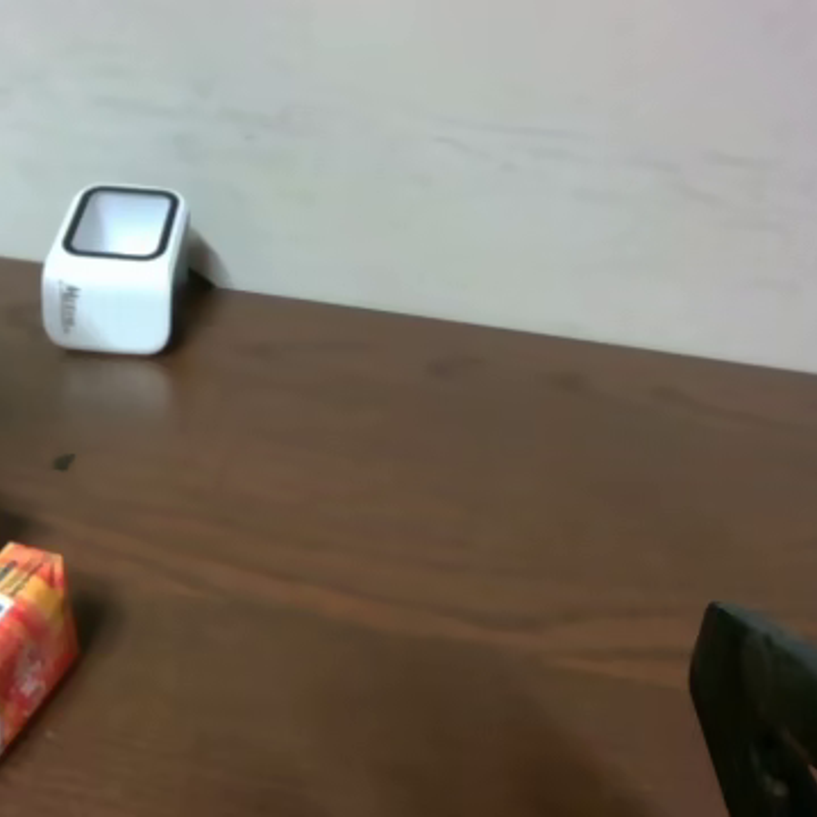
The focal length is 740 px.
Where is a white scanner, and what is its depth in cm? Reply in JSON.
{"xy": [114, 275], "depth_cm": 48.4}
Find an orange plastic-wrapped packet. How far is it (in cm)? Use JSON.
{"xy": [7, 620], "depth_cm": 24.2}
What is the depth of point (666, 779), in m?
0.263
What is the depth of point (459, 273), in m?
0.583
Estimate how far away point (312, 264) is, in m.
0.603
